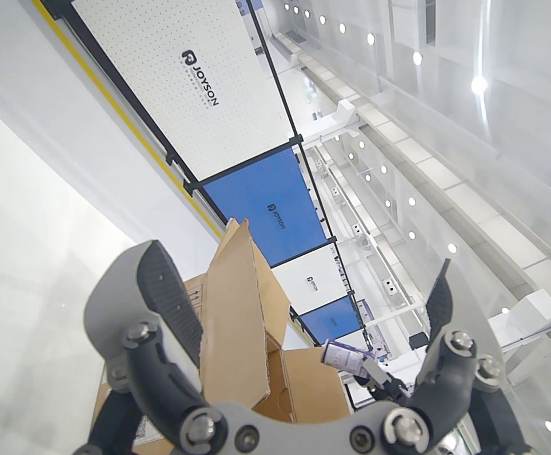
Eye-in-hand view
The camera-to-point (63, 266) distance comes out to 39 cm.
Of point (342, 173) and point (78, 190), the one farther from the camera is point (342, 173).
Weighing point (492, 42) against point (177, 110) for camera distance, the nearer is point (177, 110).
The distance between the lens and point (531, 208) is 617 cm.
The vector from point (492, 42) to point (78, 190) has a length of 867 cm.
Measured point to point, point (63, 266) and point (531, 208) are 895 cm apart.
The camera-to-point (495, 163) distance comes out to 678 cm.
